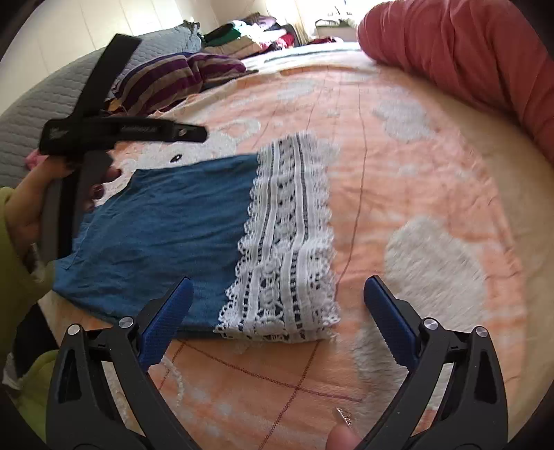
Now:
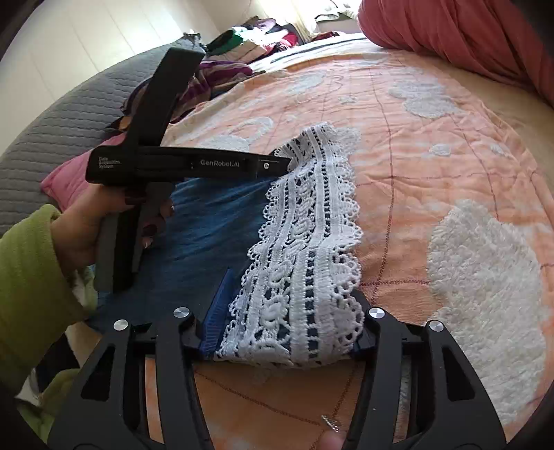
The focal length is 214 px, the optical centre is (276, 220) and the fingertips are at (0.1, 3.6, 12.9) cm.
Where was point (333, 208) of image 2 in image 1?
[310, 214]
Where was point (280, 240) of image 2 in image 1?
[268, 239]
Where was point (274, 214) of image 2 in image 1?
[257, 212]
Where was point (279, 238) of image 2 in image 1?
[266, 237]
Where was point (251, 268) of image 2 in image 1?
[242, 260]
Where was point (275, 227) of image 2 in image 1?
[259, 225]
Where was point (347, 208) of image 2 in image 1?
[322, 215]
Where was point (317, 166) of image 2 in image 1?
[297, 173]
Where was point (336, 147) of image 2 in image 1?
[315, 156]
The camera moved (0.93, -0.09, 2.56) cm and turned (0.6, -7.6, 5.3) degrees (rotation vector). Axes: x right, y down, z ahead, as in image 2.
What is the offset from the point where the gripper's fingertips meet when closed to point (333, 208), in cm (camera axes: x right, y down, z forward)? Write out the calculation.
Match in image 1: (310, 214)
Lens distortion: small
Without the rotation = (310, 214) rotated by (-0.6, 7.6, -5.3) degrees = (339, 212)
Parallax in x = 339 − 333 = 6 px, too small to triangulate
Depth ≈ 11.9 cm
Right of the camera = (x − centre x) × depth / focal length = (333 − 276) × 11.9 / 214 = 3.2 cm
Down from the camera = (y − centre y) × depth / focal length = (208 − 220) × 11.9 / 214 = -0.7 cm
From the fingertips = (right, down, depth) − fingertips = (3.2, -0.7, 11.9) − (0.1, 3.6, 12.9) = (3.1, -4.3, -1.0) cm
Between the fingers? no
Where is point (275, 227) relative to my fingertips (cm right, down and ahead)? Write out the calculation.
Match in image 1: (259, 225)
Lens distortion: small
Without the rotation = (259, 225) rotated by (-0.6, 7.6, -5.3) degrees = (288, 227)
Parallax in x = 288 − 275 = 13 px
Pixels from centre = 288 − 276 = 12 px
Depth = (focal length × move right − pixels from centre × move ahead) / parallax = (214 × 0.93 − 12 × 2.56) / 13 = (199.02 − 30.72) / 13 = 168.3 / 13 = 12.9 cm
Right of the camera = (x − centre x) × depth / focal length = (275 − 276) × 12.9 / 214 = -0.1 cm
Down from the camera = (y − centre y) × depth / focal length = (227 − 220) × 12.9 / 214 = 0.4 cm
From the fingertips = (right, down, depth) − fingertips = (-0.1, 0.4, 12.9) − (0.1, 3.6, 12.9) = (-0.2, -3.2, 0.0) cm
Between the fingers? no
